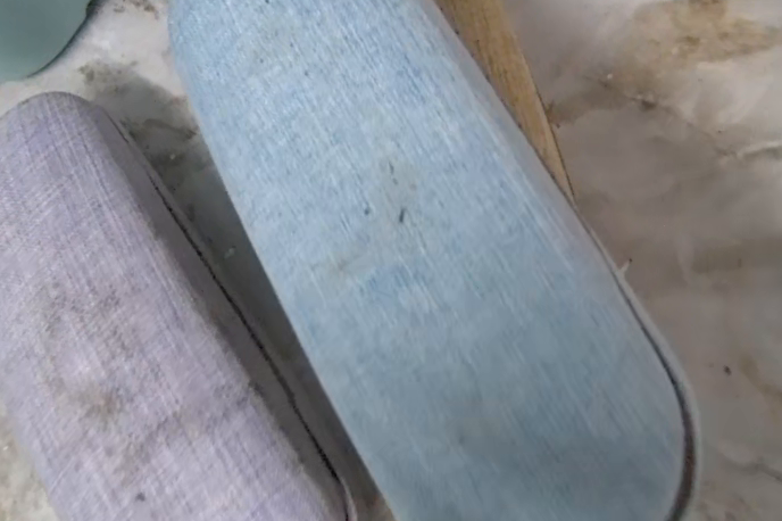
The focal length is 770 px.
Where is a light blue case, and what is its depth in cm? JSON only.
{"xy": [483, 347], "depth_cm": 13.9}
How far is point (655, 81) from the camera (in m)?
0.212
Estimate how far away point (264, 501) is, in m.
0.174
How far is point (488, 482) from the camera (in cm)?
13.7
